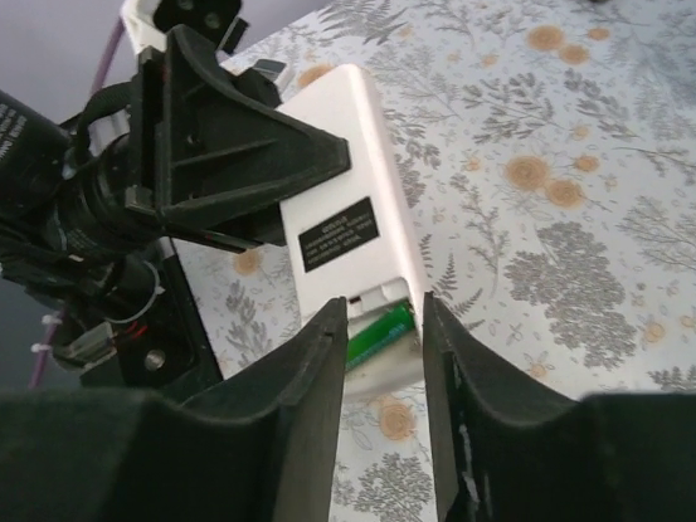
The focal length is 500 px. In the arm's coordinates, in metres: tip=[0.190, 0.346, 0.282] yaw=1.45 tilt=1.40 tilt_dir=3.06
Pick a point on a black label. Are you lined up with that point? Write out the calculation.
Black label: at (351, 228)
Going straight down, the gripper lands at: (400, 335)
Offset right in the picture ≈ -0.017 m
Offset up in the picture ≈ 0.041 m
Picture right, in the arm's axes = (cos(yaw), sin(yaw)) = (cos(1.45), sin(1.45)) = (0.121, 0.993)
Picture up, in the arm's axes = (-sin(yaw), cos(yaw)) = (-0.993, 0.121)
Move = offset right × picture right + offset up × picture up = -0.017 × (0.121, 0.993) + 0.041 × (-0.993, 0.121) = (-0.043, -0.012) m
Target = tip + move = (0.190, 0.346) + (-0.043, -0.012) = (0.147, 0.334) m
Distance to move = √((-0.043)² + (-0.012)²) = 0.045 m
Lined up (within 0.02 m)? 0.045 ≥ 0.02, so no
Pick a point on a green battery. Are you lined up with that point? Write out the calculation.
Green battery: at (395, 322)
Going straight down, the gripper lands at: (400, 335)
Offset right in the picture ≈ -0.002 m
Offset up in the picture ≈ 0.005 m
Picture right, in the arm's axes = (cos(yaw), sin(yaw)) = (cos(1.45), sin(1.45)) = (0.121, 0.993)
Picture up, in the arm's axes = (-sin(yaw), cos(yaw)) = (-0.993, 0.121)
Move = offset right × picture right + offset up × picture up = -0.002 × (0.121, 0.993) + 0.005 × (-0.993, 0.121) = (-0.005, -0.001) m
Target = tip + move = (0.190, 0.346) + (-0.005, -0.001) = (0.185, 0.345) m
Distance to move = √((-0.005)² + (-0.001)²) = 0.005 m
Lined up (within 0.02 m)? 0.005 < 0.02, so yes
